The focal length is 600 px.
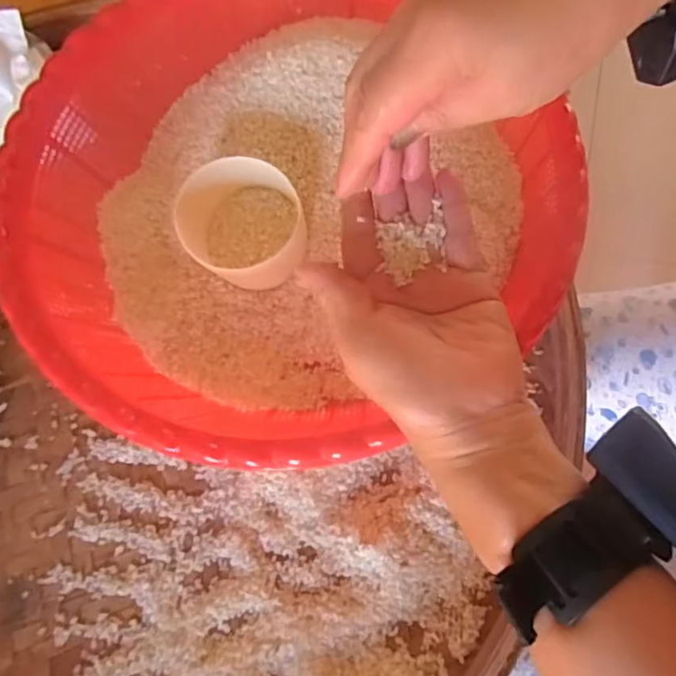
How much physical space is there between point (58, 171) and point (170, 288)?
0.344 feet

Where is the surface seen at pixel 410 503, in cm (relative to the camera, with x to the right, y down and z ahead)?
(5.2, 11.2, 41.2)

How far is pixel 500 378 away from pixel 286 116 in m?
0.25

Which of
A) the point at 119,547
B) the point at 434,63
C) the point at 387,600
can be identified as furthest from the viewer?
the point at 119,547

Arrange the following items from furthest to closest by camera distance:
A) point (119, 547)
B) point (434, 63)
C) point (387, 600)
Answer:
1. point (119, 547)
2. point (387, 600)
3. point (434, 63)

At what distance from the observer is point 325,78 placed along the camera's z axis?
416 millimetres

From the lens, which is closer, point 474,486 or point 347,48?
point 474,486

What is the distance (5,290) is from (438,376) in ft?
0.85

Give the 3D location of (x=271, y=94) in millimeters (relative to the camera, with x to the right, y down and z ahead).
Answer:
(-42, -169, 423)

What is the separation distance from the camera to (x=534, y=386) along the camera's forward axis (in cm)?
42.7

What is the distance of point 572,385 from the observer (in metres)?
0.39

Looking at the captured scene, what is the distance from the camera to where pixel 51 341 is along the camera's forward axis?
37.1 centimetres

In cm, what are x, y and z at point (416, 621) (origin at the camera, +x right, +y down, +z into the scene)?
(5.4, 18.5, 40.0)

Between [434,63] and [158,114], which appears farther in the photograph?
[158,114]

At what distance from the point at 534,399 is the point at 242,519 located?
0.721 ft

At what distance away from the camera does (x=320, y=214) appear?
43.6 centimetres

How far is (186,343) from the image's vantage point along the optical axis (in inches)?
17.13

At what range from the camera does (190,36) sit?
465 mm

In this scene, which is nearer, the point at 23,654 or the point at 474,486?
the point at 474,486

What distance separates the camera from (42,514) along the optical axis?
1.505 feet

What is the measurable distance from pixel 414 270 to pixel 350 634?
246mm

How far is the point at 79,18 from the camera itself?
54.6cm

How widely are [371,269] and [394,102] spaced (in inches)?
4.02
